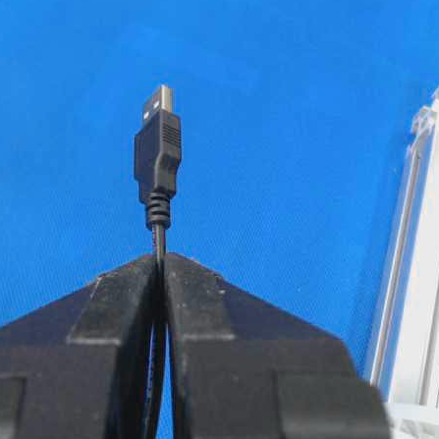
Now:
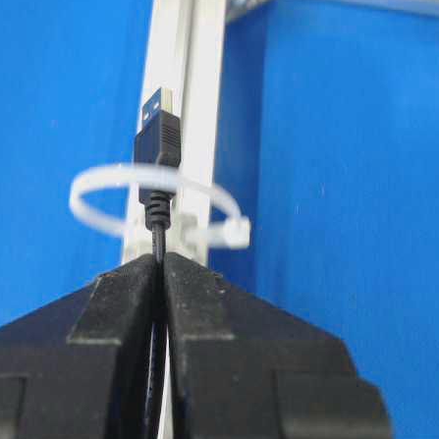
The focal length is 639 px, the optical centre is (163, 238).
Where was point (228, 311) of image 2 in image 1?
on the gripper
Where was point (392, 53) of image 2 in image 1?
out of view
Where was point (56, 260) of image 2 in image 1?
hidden
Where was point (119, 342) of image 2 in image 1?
on the gripper
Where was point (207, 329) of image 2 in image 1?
on the gripper
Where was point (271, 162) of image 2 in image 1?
out of view
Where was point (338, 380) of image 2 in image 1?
on the gripper
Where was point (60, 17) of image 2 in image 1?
[315, 182]
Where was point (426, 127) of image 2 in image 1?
out of view
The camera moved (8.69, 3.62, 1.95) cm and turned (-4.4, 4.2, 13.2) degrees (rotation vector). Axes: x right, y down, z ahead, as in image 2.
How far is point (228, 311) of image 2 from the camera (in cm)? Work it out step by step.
Match in image 1: it moves with the camera, so can't triangulate
Depth by eye ~ 10.5 cm
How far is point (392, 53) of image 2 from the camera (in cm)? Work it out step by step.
Match in image 1: out of view, so can't triangulate
Depth by eye ~ 29.7 cm
